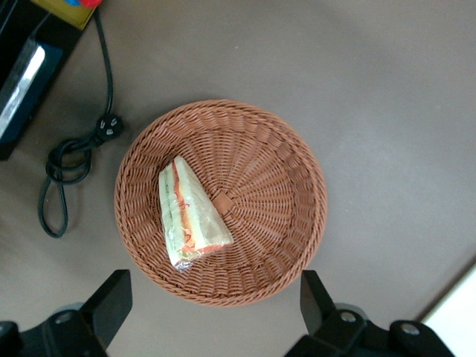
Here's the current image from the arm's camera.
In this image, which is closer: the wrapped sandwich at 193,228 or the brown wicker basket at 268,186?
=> wrapped sandwich
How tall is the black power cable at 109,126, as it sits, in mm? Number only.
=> 30
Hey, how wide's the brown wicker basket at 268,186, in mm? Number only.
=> 289
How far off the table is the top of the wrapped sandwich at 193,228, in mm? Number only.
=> 128
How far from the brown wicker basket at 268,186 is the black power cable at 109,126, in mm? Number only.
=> 242
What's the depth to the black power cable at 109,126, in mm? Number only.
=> 409
